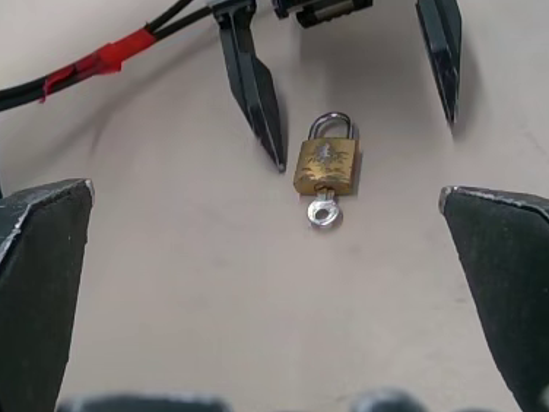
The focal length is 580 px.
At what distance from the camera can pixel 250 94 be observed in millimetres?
249

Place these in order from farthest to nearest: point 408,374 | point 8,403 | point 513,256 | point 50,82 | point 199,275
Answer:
point 50,82
point 199,275
point 408,374
point 513,256
point 8,403

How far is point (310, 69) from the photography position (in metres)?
0.285

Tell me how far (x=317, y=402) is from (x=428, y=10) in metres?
0.156

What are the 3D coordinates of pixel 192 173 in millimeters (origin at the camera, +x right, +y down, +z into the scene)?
(-38, -15, 265)

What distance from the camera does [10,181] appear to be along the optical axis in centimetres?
29.6

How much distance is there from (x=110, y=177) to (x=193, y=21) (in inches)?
4.30

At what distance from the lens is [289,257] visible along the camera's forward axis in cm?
22.5

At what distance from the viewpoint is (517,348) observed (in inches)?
3.33

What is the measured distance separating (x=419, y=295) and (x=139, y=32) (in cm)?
20.6

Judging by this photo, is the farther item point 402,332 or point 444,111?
point 444,111

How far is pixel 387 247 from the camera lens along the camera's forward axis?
0.217 metres

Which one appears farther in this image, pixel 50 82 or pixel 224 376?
pixel 50 82

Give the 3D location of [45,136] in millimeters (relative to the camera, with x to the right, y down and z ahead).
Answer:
(-127, -38, 311)

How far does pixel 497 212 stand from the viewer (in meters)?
0.088

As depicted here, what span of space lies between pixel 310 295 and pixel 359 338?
0.024 meters

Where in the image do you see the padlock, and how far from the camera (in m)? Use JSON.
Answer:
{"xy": [329, 162], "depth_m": 0.234}

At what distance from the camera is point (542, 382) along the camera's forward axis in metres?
0.079
